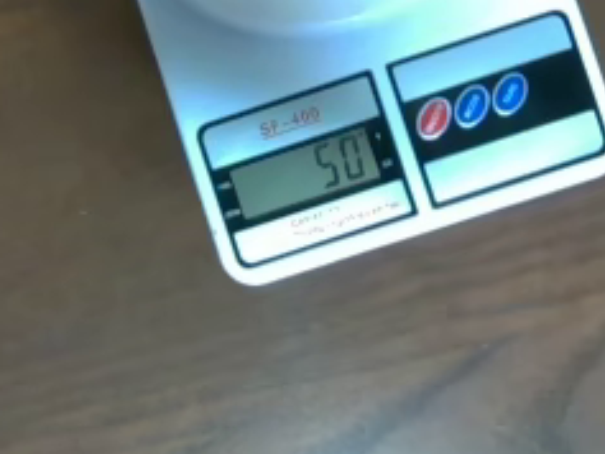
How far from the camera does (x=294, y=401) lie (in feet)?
1.037

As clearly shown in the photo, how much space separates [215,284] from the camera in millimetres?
320

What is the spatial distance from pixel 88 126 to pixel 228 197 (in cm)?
6.9

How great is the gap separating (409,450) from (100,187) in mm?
154

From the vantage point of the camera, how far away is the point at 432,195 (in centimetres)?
30.8

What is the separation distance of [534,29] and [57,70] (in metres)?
0.184

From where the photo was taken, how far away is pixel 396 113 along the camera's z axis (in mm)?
307

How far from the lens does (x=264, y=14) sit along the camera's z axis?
0.967ft

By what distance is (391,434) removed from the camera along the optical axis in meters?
0.316

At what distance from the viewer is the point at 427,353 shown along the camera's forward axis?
319 millimetres

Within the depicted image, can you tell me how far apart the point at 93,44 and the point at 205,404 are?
150 millimetres

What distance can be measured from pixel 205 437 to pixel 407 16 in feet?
0.569

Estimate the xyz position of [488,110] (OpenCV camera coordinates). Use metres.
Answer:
(0.066, -0.042, 0.309)

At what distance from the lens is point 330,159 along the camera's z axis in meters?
0.307

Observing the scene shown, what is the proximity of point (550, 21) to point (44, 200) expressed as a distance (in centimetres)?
20.3

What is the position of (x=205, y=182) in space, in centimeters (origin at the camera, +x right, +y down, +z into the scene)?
(-3.6, -1.7, 30.4)

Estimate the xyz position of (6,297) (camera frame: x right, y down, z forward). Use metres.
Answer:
(-0.117, 0.028, 0.317)

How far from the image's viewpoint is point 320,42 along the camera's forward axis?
1.000ft
